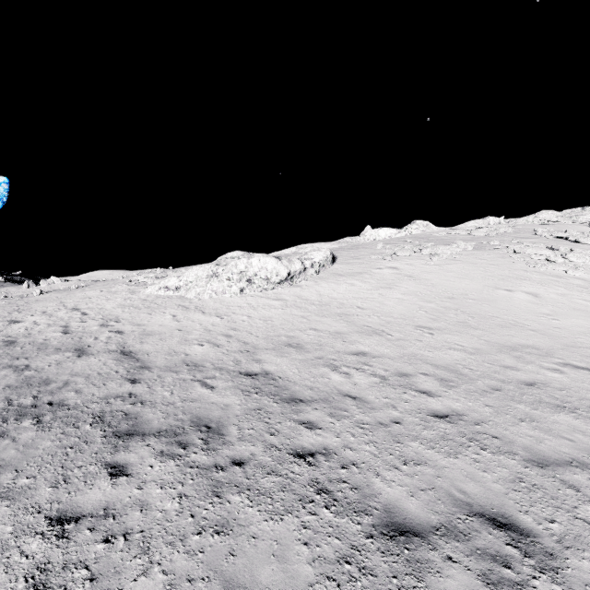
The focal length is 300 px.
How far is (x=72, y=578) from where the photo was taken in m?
3.82

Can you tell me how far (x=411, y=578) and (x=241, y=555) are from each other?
2358 millimetres

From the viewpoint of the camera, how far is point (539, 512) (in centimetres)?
520

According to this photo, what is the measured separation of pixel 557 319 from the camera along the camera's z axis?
14797mm

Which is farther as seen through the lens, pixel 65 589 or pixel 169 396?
pixel 169 396

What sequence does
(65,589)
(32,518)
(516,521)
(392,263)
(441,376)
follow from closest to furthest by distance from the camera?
(65,589) → (32,518) → (516,521) → (441,376) → (392,263)

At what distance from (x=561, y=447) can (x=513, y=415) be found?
1224mm

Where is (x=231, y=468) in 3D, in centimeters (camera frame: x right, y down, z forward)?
(-124, 342, 580)

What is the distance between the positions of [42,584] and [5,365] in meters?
10.2

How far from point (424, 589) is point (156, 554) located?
12.1 feet

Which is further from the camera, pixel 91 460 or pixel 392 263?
pixel 392 263

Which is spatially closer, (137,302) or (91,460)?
(91,460)

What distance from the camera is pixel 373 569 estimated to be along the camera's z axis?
13.5 feet

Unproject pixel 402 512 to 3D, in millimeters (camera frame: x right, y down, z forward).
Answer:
(1847, 3734, 5074)

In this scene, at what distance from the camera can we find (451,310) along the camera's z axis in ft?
53.2

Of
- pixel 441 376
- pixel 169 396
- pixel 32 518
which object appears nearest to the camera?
pixel 32 518

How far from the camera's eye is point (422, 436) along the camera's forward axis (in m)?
7.11

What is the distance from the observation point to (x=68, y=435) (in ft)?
21.8

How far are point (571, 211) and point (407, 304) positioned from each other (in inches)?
2563

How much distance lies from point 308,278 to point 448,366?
13.9m

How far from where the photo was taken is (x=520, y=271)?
21297 mm

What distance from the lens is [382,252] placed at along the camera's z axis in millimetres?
28844

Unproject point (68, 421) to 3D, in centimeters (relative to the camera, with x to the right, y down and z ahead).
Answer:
(-551, 309, 719)
